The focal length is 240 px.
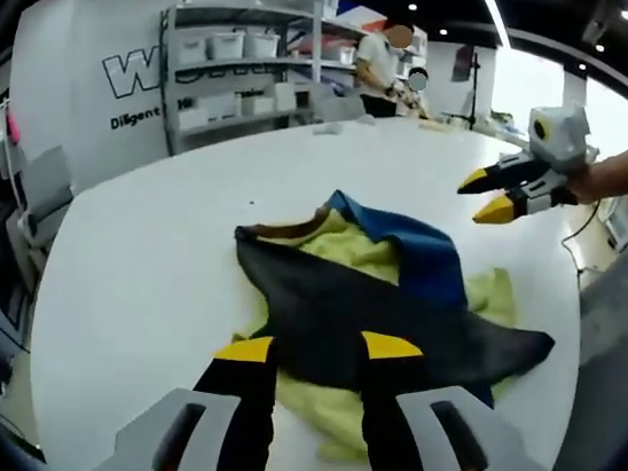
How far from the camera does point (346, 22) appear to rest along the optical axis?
2.722 meters

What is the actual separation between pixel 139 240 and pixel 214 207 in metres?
0.160

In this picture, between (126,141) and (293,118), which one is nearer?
(126,141)

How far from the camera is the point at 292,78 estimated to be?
8.684 ft

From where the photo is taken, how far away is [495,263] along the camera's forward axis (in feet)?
0.966

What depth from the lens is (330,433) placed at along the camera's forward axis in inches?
5.55

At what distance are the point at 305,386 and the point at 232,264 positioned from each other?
0.629ft

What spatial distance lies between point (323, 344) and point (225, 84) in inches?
111.01

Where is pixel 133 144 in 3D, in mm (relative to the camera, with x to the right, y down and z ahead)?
(-1768, -851, 1764)

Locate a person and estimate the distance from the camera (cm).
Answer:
(385, 60), 140.0 cm

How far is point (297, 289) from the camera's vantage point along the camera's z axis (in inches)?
9.42

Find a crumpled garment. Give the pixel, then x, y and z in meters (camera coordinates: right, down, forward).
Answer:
[381,305], at (0.065, 0.069, 0.227)

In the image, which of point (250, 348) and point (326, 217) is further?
point (326, 217)

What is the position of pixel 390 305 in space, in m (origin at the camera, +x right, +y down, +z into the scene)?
(0.075, 0.070, 0.226)

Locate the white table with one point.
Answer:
(146, 260)

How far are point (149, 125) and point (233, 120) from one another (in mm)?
910

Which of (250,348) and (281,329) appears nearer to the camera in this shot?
(250,348)

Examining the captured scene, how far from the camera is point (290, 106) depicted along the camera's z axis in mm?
2296

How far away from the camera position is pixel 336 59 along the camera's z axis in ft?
7.927

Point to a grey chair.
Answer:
(38, 197)

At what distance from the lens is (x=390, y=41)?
52.93 inches
